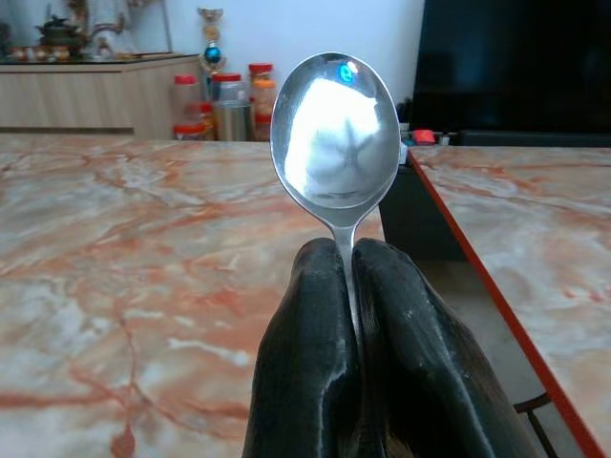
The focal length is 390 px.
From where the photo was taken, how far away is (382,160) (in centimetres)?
12.3

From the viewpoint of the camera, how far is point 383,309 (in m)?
0.068

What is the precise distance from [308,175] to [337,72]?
36mm

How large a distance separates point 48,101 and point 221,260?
0.966 metres

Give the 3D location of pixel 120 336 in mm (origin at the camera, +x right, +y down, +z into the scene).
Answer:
(-154, 90, 316)

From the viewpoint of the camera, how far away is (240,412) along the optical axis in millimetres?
252

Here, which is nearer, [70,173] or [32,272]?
[32,272]

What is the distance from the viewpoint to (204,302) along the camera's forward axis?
0.357m

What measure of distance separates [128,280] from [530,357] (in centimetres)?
37.9

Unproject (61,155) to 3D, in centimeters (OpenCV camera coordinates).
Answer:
(-53.2, -15.8, 82.6)

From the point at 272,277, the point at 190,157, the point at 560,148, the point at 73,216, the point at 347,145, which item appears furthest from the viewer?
the point at 560,148

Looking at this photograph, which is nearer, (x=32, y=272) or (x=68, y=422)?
(x=68, y=422)

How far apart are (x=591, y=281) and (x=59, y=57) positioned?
1.295m

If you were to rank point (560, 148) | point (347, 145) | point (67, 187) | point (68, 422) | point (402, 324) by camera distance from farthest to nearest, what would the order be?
point (560, 148) → point (67, 187) → point (68, 422) → point (347, 145) → point (402, 324)

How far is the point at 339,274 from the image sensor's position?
0.077m

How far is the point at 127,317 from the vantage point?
0.338 meters

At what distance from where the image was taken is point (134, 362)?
29.0 cm

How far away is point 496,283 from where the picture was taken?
39.3 cm

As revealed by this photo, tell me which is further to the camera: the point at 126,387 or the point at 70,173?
the point at 70,173

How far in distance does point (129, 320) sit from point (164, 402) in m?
0.103

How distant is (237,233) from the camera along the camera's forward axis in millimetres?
490

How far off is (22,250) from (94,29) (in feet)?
3.525

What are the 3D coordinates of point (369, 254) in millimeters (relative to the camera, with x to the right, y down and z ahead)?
(14, 6, 86)
